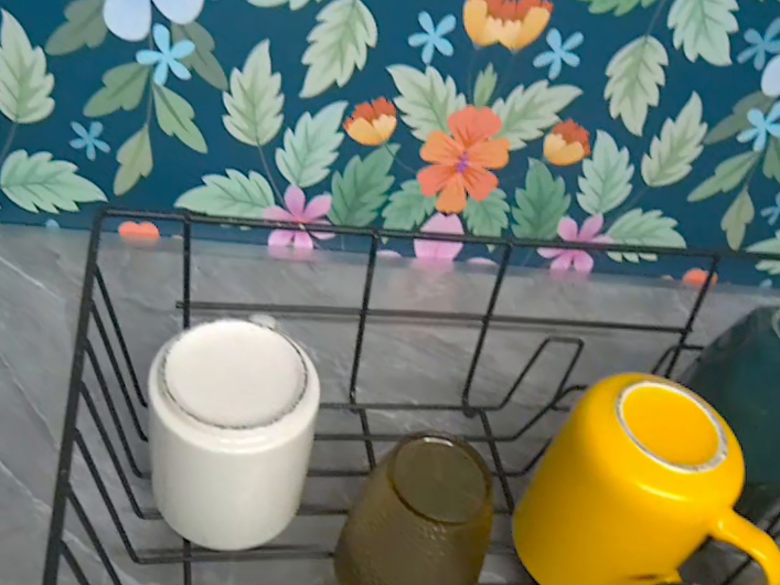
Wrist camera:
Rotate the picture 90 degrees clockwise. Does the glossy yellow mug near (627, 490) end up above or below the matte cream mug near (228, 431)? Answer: below
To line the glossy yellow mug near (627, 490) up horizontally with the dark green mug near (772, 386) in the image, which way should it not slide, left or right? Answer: left
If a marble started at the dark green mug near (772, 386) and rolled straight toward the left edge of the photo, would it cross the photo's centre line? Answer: yes
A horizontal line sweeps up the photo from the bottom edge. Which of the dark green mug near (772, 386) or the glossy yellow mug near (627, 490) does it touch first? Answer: the glossy yellow mug
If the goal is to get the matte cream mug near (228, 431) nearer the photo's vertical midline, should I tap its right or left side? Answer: left
